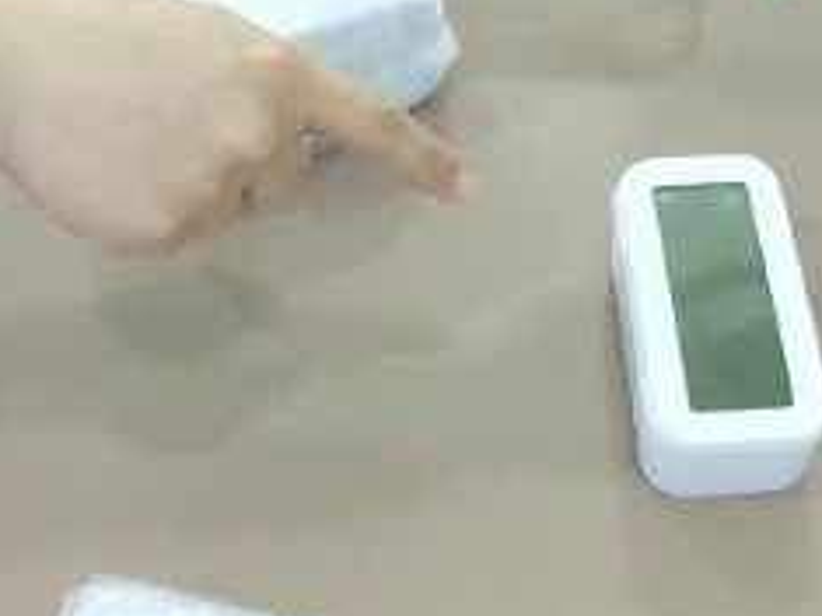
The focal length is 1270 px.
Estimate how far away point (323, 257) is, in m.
0.569
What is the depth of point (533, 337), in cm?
53.5
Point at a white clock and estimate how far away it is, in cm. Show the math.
Pixel: (718, 323)
Opposite edges: (622, 336), (809, 312)
Size in pixels = √((809 − 622)² + (336 − 312)²) = 189 px
True size ≈ 7.5 cm
Distance from the camera = focal length × true size / size in pixels = 1270 × 7.5 / 189 = 50.4 cm
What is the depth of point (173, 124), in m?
0.397
